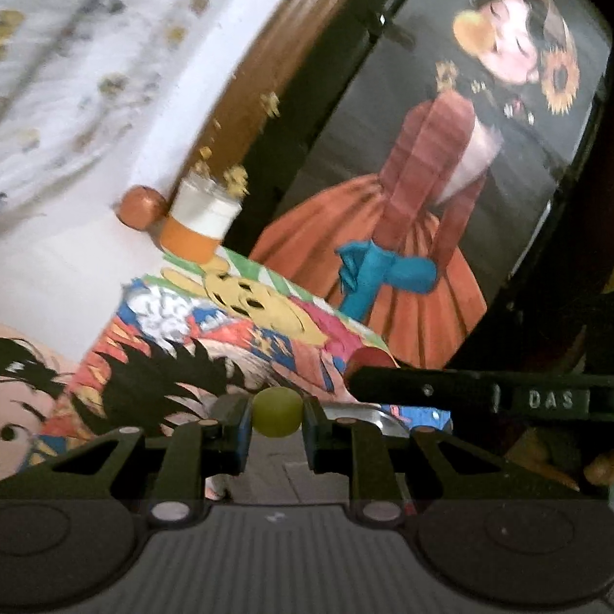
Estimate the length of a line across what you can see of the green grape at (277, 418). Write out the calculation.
Real span: about 2.2 cm
Edge pixels: (277, 387), (277, 437)
Span in the image = 437 - 387 = 50 px
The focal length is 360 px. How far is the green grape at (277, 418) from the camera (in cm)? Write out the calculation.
Depth = focal length * real span / span in the image = 360 * 2.2 / 50 = 15.8 cm
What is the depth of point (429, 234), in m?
0.763
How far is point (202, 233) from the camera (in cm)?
43.6
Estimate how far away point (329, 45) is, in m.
0.592
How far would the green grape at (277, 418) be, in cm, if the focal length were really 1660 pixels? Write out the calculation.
Depth = focal length * real span / span in the image = 1660 * 2.2 / 50 = 73.0 cm
